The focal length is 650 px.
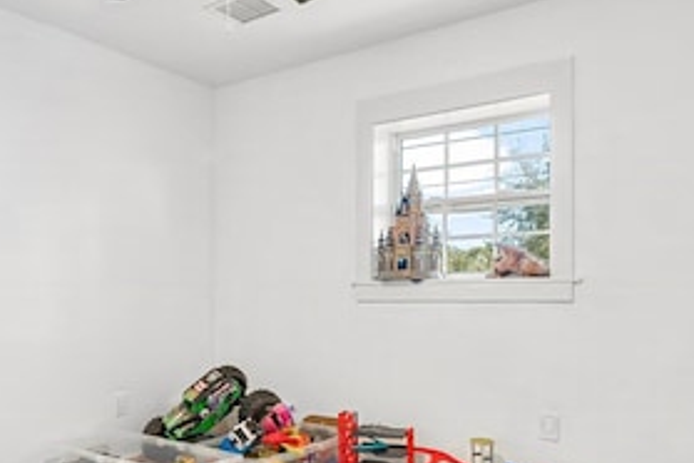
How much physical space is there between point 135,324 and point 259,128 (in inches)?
63.5

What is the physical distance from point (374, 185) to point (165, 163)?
1.38 m

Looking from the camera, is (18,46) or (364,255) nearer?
(18,46)

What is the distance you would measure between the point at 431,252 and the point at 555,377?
0.94m

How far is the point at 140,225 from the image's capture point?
4.02 meters

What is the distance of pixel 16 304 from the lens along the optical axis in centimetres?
315

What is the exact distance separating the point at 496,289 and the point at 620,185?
747 mm

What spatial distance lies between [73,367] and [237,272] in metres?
1.42

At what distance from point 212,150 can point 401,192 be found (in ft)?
4.68

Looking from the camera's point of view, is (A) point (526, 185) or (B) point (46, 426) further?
(A) point (526, 185)

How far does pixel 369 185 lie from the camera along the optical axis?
4131mm

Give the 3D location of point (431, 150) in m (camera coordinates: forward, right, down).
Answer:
(4.16, 0.45, -0.46)

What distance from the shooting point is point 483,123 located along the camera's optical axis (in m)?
4.02

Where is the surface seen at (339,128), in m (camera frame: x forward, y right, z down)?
(4.28, -0.10, -0.64)

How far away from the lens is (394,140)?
426 centimetres

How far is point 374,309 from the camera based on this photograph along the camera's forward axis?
404 cm

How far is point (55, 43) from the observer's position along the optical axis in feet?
11.5

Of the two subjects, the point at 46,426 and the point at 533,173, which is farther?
the point at 533,173

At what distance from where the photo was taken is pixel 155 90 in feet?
13.9

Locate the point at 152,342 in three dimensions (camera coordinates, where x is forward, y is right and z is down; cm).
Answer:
(404, -128, 73)

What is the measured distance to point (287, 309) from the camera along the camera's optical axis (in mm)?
4336
